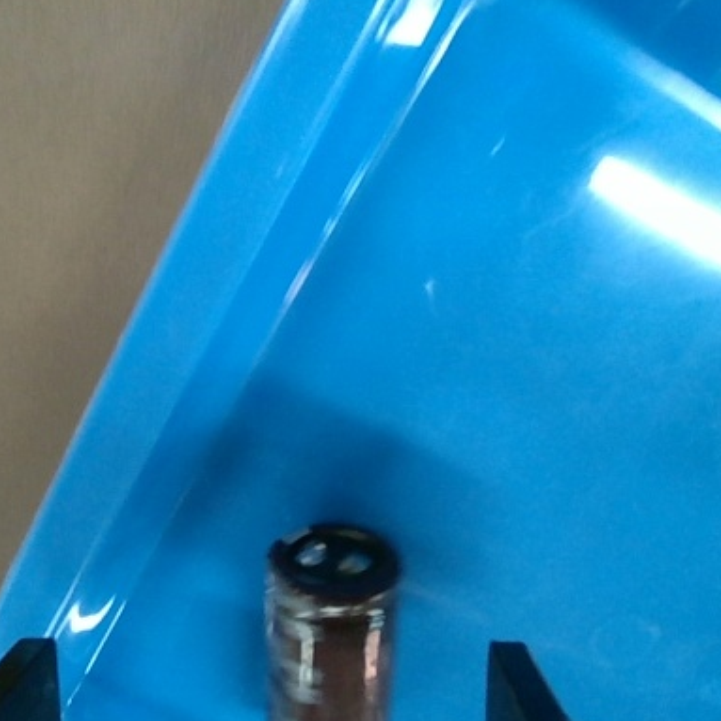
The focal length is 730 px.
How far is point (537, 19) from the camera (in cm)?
13.0
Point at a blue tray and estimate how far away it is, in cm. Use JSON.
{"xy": [614, 416], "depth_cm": 15.6}
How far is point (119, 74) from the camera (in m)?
0.142
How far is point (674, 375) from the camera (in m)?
0.152
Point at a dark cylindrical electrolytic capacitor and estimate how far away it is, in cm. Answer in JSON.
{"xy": [328, 671], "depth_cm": 15.8}
